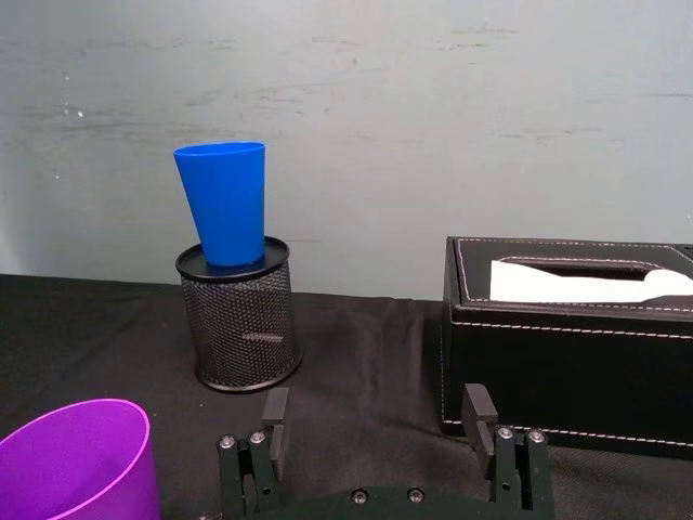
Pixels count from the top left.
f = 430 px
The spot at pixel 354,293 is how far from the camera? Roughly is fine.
0.81 m
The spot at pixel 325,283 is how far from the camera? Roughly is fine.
0.81 m
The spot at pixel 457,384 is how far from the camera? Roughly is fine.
0.26 m
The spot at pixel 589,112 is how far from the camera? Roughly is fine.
0.63 m
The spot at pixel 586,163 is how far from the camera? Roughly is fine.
0.65 m
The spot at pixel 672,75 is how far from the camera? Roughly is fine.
0.59 m
